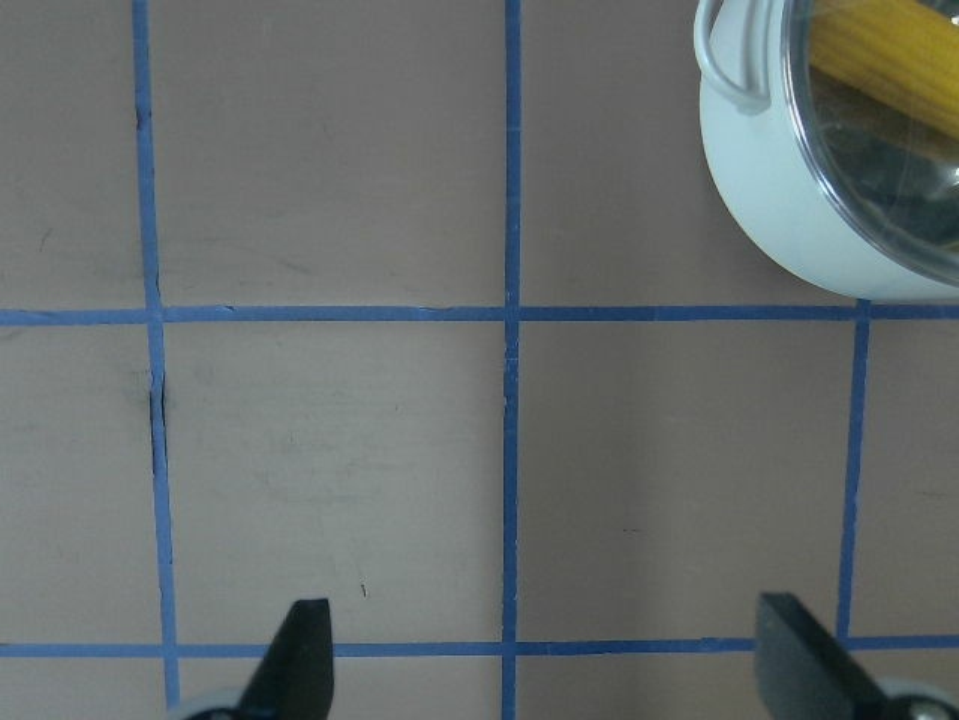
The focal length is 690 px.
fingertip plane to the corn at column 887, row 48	22.9 centimetres.
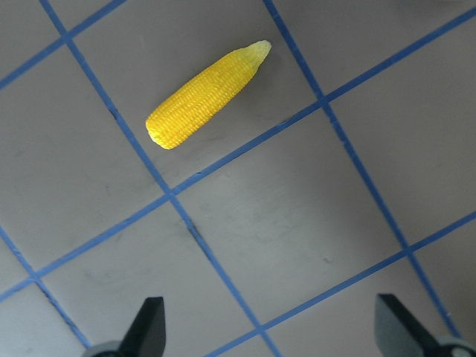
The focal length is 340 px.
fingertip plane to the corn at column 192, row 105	26.0 centimetres.
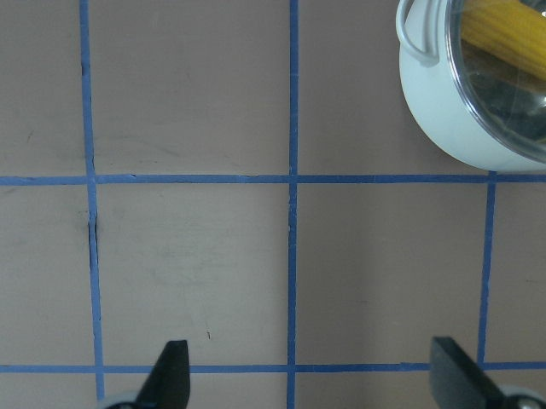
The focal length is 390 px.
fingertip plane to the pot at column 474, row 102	18.5 centimetres.
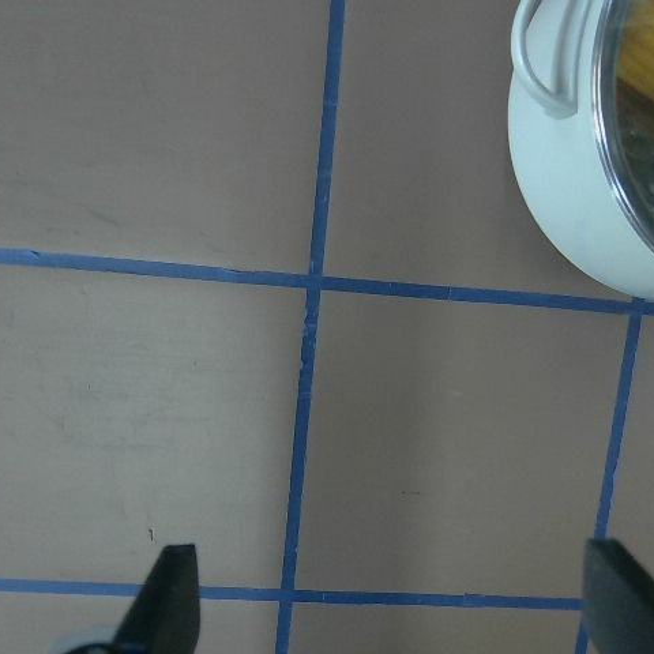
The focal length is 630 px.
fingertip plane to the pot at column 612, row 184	16.7 centimetres.
